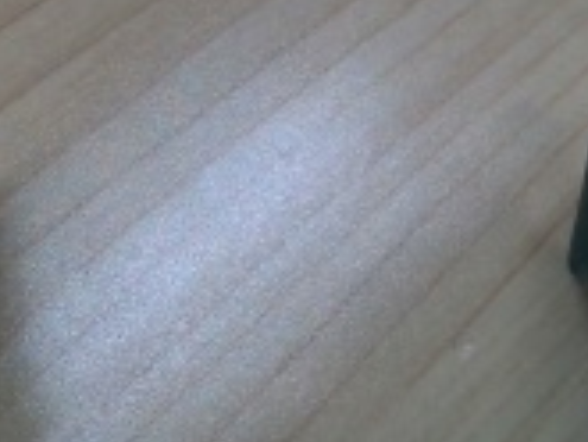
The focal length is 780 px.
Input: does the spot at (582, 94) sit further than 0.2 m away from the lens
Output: no
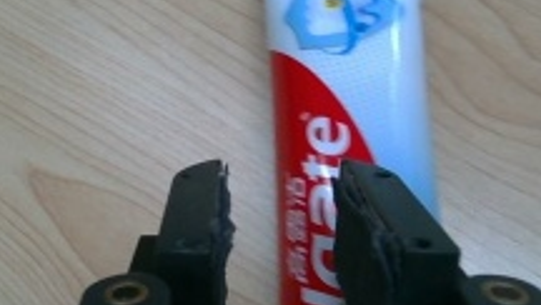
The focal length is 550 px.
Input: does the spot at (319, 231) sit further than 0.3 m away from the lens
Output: no
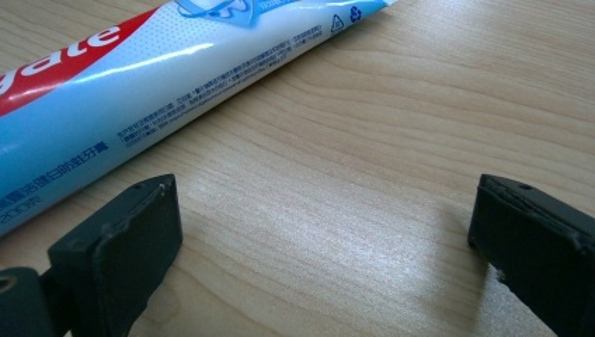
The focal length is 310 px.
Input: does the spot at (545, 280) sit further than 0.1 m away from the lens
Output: no
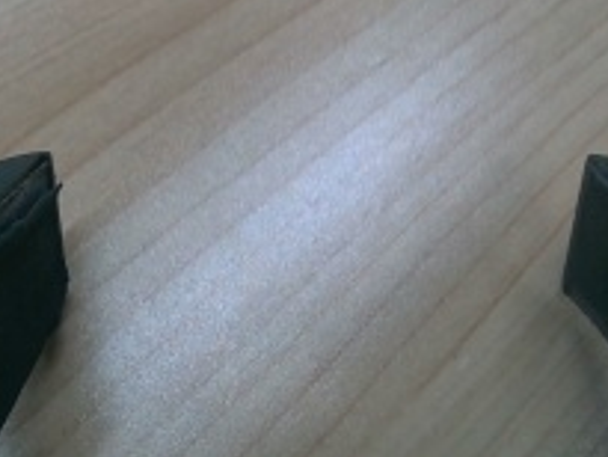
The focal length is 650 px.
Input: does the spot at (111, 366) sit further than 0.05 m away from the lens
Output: yes
